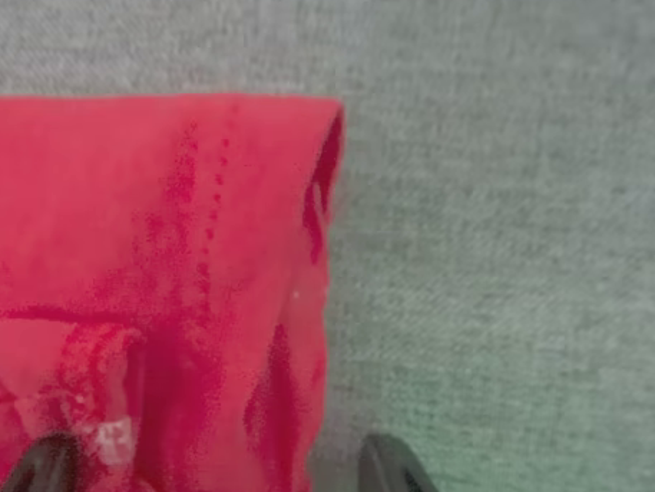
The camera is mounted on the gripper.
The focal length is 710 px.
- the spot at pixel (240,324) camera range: 9.7 centimetres.
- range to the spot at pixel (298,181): 10.1 centimetres.
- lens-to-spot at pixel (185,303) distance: 9.9 centimetres.
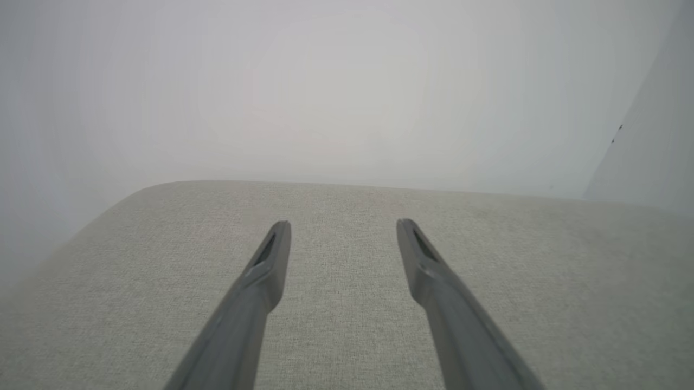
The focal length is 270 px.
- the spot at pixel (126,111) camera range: 53.4 centimetres.
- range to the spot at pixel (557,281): 28.2 centimetres.
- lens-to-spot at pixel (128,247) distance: 30.4 centimetres.
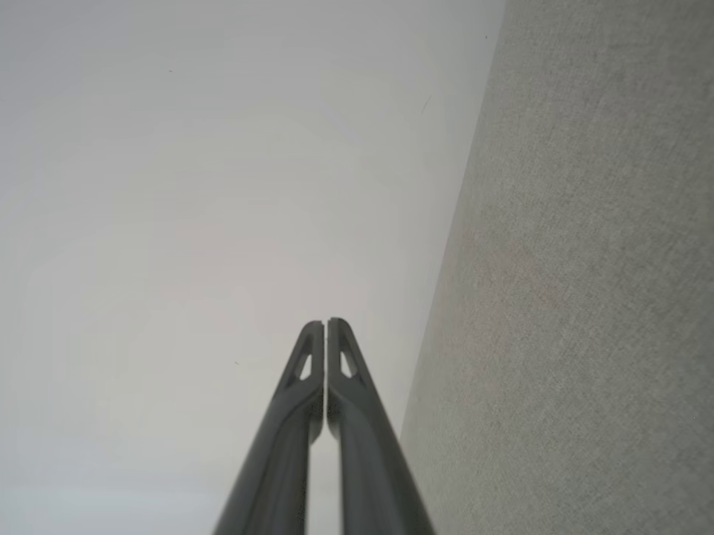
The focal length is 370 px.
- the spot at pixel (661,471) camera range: 14.5 centimetres.
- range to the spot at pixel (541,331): 21.7 centimetres.
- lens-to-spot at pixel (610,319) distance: 17.3 centimetres.
